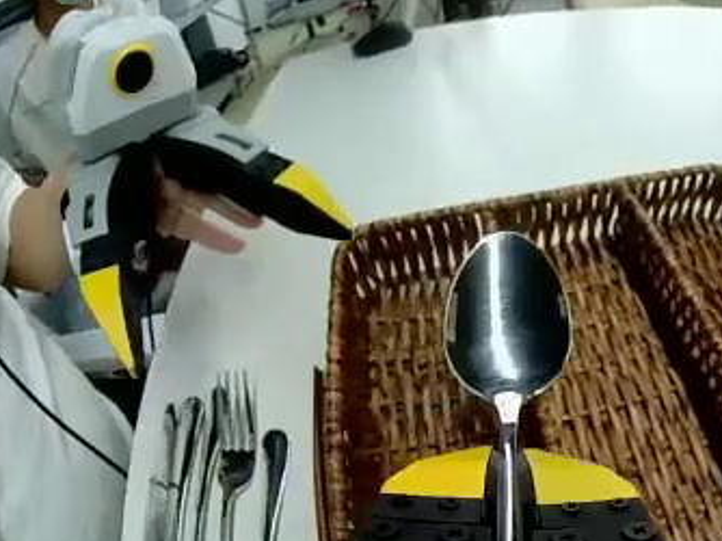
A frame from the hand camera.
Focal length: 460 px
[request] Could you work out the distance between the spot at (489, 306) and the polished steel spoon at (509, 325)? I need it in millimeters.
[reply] 10 mm
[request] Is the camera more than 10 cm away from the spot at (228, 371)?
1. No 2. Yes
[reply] 2
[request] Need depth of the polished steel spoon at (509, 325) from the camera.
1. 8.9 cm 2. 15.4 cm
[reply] 2
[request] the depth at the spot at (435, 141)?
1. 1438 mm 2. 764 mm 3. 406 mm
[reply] 3
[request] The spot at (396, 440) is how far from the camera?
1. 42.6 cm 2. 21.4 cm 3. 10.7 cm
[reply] 2
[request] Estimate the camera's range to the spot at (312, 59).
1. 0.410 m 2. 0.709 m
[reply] 2
